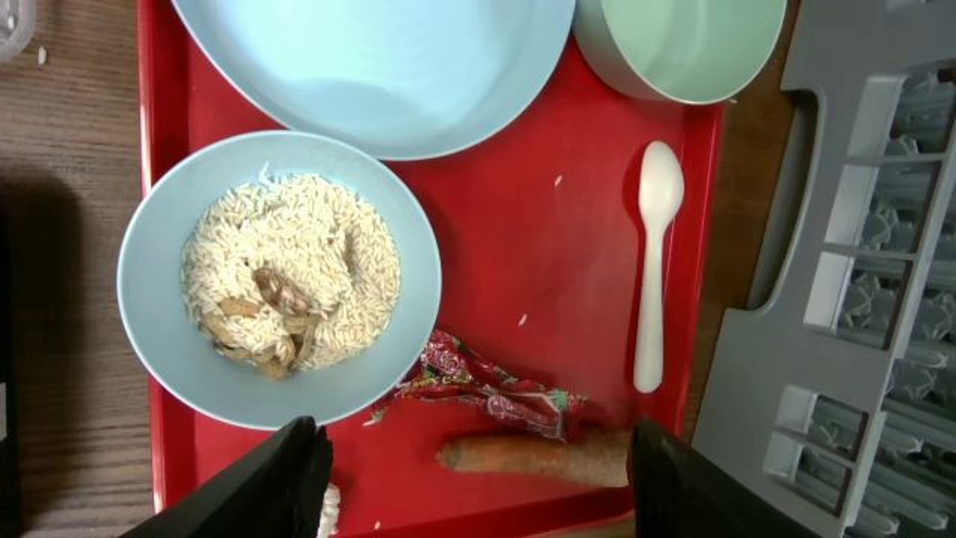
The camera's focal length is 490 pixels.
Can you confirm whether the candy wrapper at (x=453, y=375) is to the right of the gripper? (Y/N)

N.

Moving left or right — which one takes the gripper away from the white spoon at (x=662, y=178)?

Left.

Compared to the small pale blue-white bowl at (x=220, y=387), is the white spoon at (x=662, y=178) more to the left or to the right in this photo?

Right.

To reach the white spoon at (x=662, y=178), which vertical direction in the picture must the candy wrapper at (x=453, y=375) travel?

Up.

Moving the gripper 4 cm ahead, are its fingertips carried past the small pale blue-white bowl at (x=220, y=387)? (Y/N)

N.

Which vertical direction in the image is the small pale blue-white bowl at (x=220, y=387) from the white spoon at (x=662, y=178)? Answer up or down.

Down.

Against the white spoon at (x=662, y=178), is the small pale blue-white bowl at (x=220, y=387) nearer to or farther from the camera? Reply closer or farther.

Closer.

